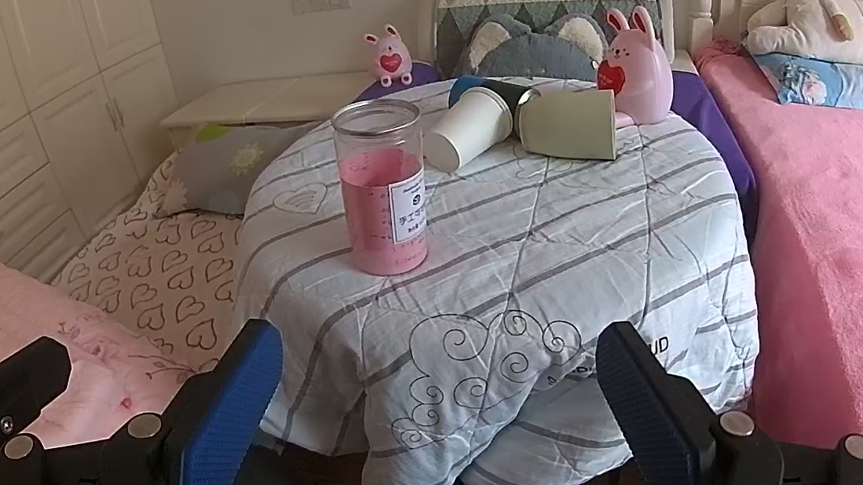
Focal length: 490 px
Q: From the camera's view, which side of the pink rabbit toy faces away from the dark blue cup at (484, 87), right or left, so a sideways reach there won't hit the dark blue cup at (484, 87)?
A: right
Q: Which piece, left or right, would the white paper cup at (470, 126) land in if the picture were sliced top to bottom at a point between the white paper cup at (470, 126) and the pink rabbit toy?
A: left
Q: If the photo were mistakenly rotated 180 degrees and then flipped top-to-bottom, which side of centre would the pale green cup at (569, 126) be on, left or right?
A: left
